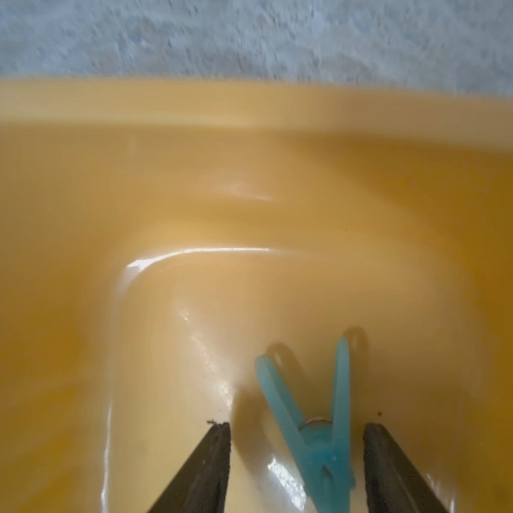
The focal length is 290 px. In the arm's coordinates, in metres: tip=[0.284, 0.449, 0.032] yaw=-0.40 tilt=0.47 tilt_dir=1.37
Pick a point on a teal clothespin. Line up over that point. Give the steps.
Teal clothespin: at (320, 444)
Spot straight below the gripper: (298, 434)
Offset right in the image: about 0.007 m
Offset up in the image: about -0.002 m
Image right, in the arm's axes = (cos(yaw), sin(yaw)) = (cos(-0.40), sin(-0.40)) = (0.921, -0.389)
Image up, in the arm's axes = (-sin(yaw), cos(yaw)) = (0.389, 0.921)
Move = offset right * image right + offset up * image up = 0.007 * (0.921, -0.389) + (-0.002) * (0.389, 0.921) = (0.006, -0.005) m
New position = tip + move = (0.284, 0.449) + (0.006, -0.005) = (0.290, 0.444) m
Distance to move = sqrt(0.006^2 + (-0.005)^2) = 0.008 m
Already lined up (within 0.02 m)? 0.008 < 0.02, so yes
